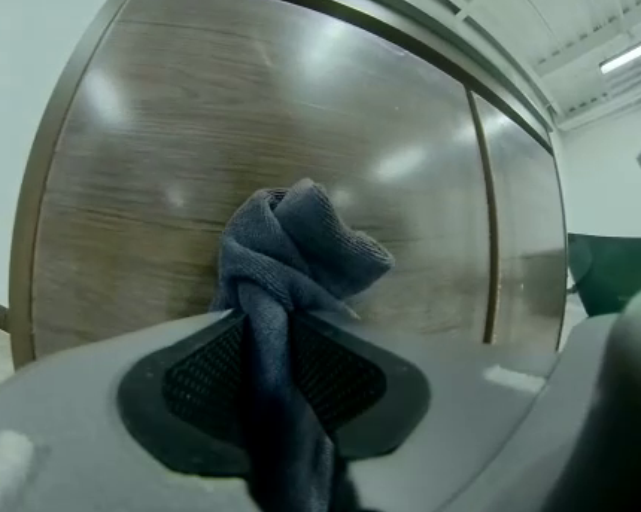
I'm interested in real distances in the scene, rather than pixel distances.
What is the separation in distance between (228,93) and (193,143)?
0.131 ft

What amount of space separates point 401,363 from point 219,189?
10.7 cm

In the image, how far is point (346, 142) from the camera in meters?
0.136

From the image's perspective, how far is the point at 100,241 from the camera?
77 millimetres

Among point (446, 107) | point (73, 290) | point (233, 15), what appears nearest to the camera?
point (73, 290)

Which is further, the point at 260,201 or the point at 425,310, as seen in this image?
the point at 425,310

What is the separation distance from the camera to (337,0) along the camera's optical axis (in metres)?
0.130

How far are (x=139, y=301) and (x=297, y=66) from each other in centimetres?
17.5

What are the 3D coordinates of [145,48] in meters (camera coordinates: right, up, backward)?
(-0.102, 0.124, -0.070)

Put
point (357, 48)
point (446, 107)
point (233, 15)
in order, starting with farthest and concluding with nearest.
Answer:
point (446, 107) > point (357, 48) > point (233, 15)

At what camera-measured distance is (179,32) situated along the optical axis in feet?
0.256

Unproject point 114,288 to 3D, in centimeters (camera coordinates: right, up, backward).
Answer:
(-9.7, -2.2, -8.2)

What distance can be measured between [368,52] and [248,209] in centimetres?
17.9

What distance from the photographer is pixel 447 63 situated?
201 mm

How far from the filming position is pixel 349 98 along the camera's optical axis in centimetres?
13.7

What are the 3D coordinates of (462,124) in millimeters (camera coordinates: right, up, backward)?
(158, 127, -202)

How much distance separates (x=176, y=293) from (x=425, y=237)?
168mm

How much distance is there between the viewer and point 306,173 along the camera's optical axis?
0.408 feet

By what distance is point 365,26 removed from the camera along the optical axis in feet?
0.489

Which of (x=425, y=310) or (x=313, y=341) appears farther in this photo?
(x=425, y=310)

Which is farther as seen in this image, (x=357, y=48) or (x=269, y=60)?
(x=357, y=48)

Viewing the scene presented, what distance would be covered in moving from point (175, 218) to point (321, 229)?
0.235ft

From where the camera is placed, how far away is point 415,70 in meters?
0.173
